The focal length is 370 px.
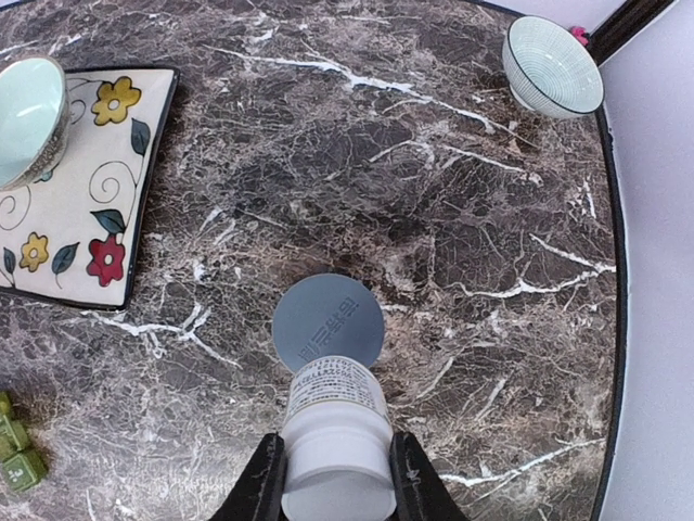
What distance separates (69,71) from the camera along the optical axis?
0.256 metres

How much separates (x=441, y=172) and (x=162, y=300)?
0.807 ft

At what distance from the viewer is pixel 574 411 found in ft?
0.918

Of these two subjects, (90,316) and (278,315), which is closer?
(278,315)

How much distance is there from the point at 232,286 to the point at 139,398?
0.385 ft

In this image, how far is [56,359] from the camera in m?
0.241

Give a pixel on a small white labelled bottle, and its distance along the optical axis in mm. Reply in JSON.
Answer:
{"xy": [334, 429], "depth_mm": 86}

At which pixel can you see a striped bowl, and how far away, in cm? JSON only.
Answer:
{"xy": [552, 65], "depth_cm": 30.0}

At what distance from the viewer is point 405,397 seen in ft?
0.877

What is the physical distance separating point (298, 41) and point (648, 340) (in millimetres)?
489

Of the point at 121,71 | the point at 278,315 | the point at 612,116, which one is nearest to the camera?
the point at 278,315

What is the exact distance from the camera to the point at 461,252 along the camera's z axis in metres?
0.288

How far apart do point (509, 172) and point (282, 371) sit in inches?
10.10

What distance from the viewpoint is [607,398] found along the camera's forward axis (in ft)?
0.936

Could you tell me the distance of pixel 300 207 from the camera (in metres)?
0.280

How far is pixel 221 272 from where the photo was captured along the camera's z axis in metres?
0.267

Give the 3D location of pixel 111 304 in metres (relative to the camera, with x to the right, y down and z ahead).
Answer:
(-0.165, 0.031, 0.237)

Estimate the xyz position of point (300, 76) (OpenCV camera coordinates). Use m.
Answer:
(-0.031, -0.161, 0.297)

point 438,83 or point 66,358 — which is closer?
point 66,358
